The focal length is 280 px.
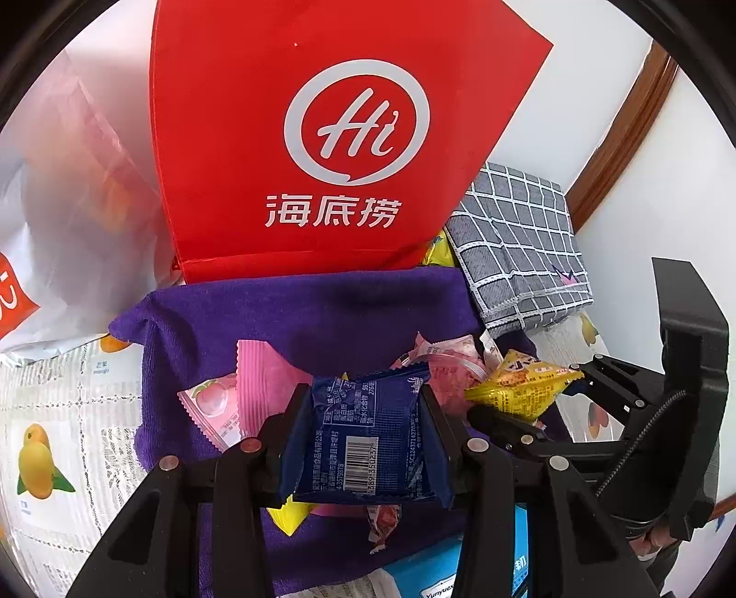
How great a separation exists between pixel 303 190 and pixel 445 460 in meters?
0.161

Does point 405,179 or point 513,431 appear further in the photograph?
point 405,179

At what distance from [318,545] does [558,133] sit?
60.4 centimetres

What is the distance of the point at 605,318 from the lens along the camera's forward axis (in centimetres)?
47.2

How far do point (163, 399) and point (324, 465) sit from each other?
11.8 cm

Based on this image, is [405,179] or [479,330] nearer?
[405,179]

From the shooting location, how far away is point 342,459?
9.7cm

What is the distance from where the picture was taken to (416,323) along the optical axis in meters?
0.260

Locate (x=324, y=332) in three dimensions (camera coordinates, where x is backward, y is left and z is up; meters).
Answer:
(-0.228, 0.031, -0.010)

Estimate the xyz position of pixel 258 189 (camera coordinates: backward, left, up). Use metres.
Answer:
(-0.147, 0.062, 0.077)

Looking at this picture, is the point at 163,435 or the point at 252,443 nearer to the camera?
the point at 252,443

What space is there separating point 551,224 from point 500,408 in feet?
1.280

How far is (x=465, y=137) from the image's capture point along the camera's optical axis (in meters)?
0.153

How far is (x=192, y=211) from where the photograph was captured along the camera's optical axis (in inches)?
5.55

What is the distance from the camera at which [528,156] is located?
34.6 cm

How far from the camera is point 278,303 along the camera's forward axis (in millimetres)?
212

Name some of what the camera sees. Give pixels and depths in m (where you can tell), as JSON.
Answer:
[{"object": "white plastic bag", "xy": [69, 207]}, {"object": "red paper bag", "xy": [322, 92], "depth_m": 0.105}, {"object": "purple towel", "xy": [322, 313], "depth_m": 0.231}, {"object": "dark blue snack packet", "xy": [364, 440], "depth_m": 0.101}]

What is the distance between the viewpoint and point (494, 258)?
10.33 inches
